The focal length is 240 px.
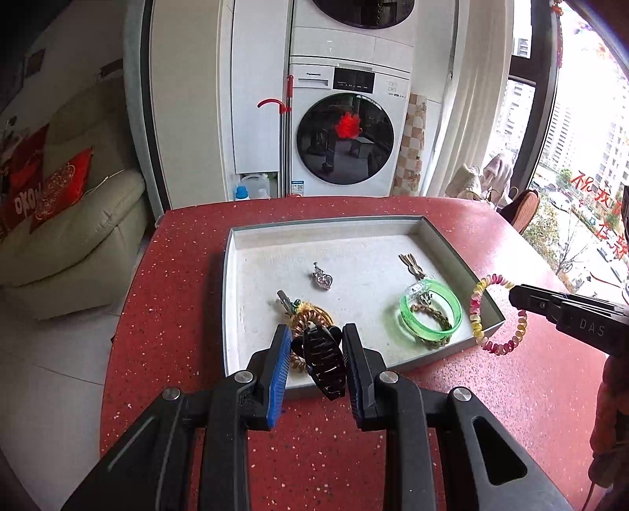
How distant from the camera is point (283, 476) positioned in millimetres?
137

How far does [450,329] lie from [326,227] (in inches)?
8.12

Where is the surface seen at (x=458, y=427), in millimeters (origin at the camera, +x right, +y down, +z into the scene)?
(40, 44, 49)

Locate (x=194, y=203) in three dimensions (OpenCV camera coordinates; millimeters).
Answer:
(-511, -275, 898)

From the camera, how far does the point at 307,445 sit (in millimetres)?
159

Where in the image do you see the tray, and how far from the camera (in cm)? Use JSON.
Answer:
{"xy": [444, 244], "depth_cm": 31.5}

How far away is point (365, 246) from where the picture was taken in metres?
0.34

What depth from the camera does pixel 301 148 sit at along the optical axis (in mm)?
1082

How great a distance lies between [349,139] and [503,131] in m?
0.83

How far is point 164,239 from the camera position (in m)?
0.34

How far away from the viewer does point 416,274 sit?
0.30 m

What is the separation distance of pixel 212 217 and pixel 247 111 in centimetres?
86.7

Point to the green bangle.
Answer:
[431, 313]

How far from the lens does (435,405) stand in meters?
0.06

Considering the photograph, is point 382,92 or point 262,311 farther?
point 382,92

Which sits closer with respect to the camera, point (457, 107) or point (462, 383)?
point (462, 383)

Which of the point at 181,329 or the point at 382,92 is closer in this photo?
the point at 181,329

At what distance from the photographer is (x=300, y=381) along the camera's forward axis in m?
0.20

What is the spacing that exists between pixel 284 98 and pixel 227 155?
34.4 cm
